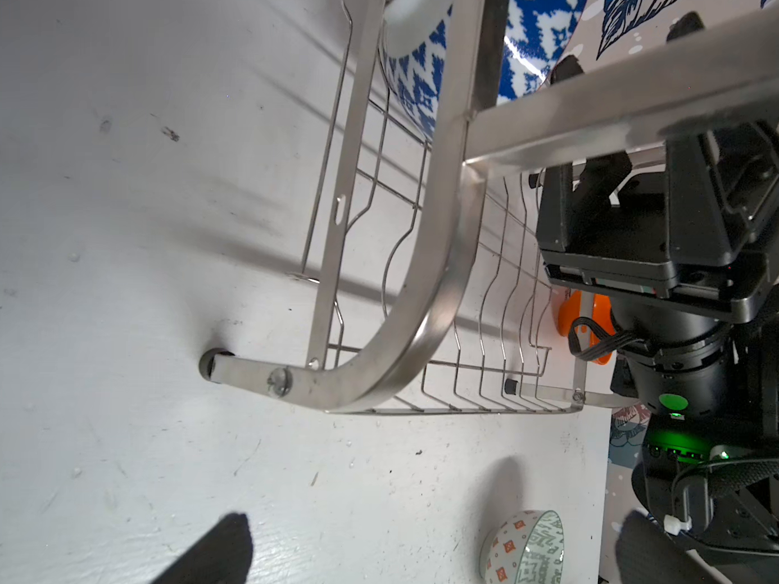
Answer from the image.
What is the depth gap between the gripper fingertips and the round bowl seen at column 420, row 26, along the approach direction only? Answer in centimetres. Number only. 13.2
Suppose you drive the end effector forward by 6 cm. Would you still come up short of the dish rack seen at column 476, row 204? no
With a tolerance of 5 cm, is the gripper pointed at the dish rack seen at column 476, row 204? no
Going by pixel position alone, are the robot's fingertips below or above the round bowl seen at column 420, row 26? below
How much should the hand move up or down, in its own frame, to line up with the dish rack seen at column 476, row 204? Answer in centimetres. 6.7 up
